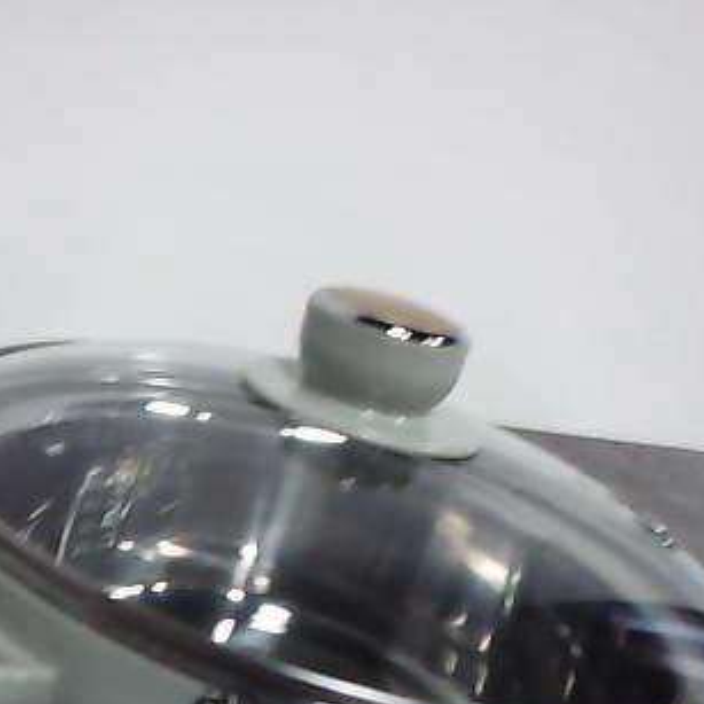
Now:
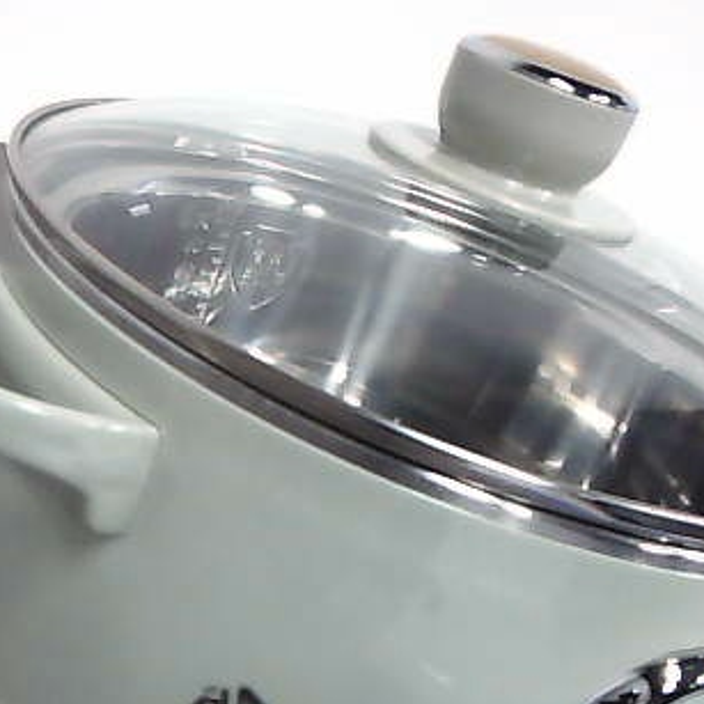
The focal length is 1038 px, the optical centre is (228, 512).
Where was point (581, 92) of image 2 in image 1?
[416, 338]
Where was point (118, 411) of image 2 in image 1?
[18, 658]
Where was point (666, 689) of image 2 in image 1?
out of view
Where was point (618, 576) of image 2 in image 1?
out of view
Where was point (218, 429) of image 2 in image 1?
[110, 670]
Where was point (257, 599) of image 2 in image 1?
out of view
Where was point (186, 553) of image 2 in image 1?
out of view
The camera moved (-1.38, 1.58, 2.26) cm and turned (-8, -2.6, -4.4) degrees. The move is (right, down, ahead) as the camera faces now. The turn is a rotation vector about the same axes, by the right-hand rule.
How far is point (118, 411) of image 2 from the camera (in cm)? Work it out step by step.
Match in image 1: (18, 658)
Lens distortion: small
Without the rotation = (18, 658) rotated by (8, 2.6, 4.4) degrees = (63, 497)
Disparity in y = 497 − 411 = 86 px
Pixels from centre = 497 − 512 = -15 px
Depth = (focal length × move down − pixels from centre × move ahead) ÷ disparity = (1038 × 1.58 − (-15) × 2.26) ÷ 86 = (1640.04 − (-33.9)) ÷ 86 = 1673.94 ÷ 86 = 19.5 cm
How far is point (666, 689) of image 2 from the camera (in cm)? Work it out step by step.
Match in image 1: out of view, so can't triangulate
Depth ≈ 20.1 cm
